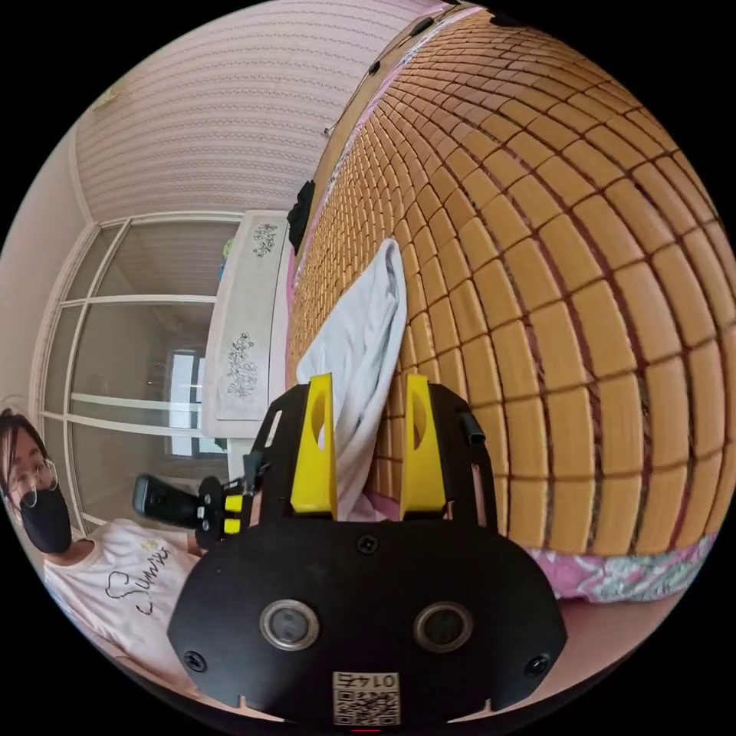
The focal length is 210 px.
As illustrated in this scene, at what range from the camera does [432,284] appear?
186 millimetres

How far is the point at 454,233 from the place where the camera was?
158 mm

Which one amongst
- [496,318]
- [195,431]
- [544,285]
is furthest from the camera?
[195,431]

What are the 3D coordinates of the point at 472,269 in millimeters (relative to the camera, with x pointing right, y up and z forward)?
(80, 82, 144)

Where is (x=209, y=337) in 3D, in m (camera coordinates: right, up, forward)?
(-1.094, 0.256, 1.219)

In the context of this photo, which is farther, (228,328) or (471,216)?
(228,328)

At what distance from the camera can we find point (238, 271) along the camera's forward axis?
1.357m

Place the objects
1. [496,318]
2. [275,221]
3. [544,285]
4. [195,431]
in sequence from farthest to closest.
[275,221], [195,431], [496,318], [544,285]

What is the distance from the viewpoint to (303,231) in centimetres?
117.8

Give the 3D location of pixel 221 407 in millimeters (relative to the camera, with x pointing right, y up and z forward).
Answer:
(-958, -206, 1185)

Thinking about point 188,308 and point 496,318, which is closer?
point 496,318

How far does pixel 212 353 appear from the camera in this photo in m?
1.212

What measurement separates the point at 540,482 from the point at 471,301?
0.438ft

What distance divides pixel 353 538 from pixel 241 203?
238.0 cm

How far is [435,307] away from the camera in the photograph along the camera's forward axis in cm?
18.2

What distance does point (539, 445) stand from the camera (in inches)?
3.93

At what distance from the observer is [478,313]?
14.2cm

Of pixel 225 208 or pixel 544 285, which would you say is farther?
pixel 225 208

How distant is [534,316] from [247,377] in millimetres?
1480

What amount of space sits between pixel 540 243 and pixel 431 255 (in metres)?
0.109

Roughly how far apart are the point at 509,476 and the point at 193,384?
1764 millimetres

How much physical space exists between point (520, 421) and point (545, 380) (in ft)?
0.098

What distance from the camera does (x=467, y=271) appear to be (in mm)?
149
